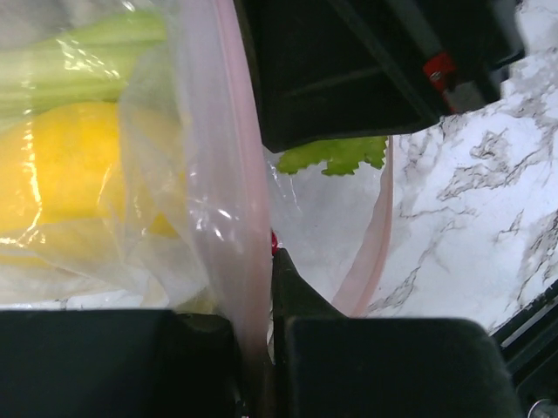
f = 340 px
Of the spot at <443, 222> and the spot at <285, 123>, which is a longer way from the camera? spot at <443, 222>
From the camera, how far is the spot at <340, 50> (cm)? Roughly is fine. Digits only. 9
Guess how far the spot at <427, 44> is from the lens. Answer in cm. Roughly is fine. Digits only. 7
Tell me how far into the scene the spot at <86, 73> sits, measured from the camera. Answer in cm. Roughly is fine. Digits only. 18
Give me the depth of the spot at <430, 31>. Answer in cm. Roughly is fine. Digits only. 7
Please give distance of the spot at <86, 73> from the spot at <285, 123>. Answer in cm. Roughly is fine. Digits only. 13
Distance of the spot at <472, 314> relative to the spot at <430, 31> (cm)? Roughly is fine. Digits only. 24
